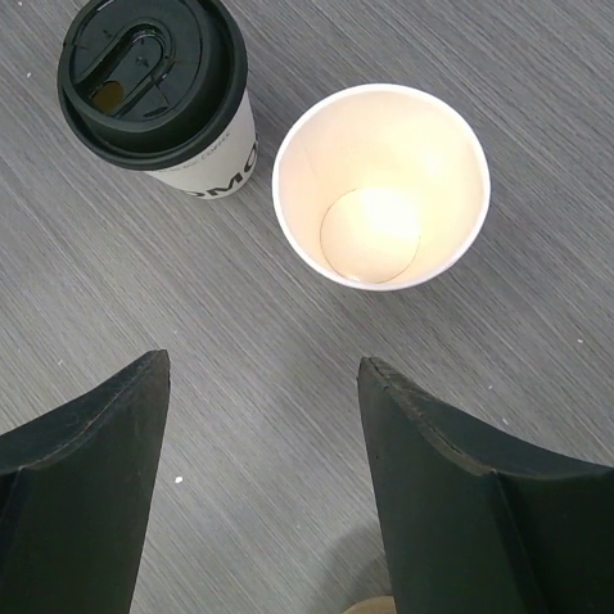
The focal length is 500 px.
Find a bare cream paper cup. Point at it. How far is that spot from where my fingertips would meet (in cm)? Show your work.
Where the fingertips would meet: at (260, 368), depth ≈ 14.9 cm
Bare cream paper cup: at (380, 183), depth ≈ 30.6 cm
Forward = object depth − fingertip depth = 30.6 − 14.9 = 15.7 cm
Right of the fingertips ≈ 7.0 cm
Down from the fingertips ≈ -9.4 cm
Total distance = √(forward² + right² + down²) = √(15.7² + 7.0² + (-9.4)²) = 19.6 cm
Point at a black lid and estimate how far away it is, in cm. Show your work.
Location: (144, 63)
Edge pixels: (59, 77), (226, 77)
Span in the image = 226 − 59 = 167 px
True span ≈ 7.2 cm
Distance = focal length × true span ÷ span in the image = 500 × 7.2 ÷ 167 = 21.6 cm
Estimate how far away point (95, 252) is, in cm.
34.6
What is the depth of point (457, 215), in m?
0.23
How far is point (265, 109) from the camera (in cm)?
33.3
